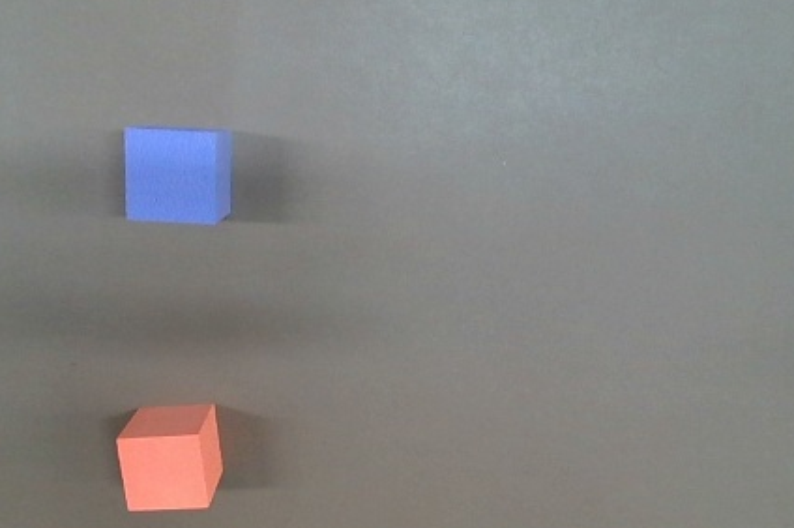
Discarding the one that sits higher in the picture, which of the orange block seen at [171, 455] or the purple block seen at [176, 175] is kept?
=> the orange block
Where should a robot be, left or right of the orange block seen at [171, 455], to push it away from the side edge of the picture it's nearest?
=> left
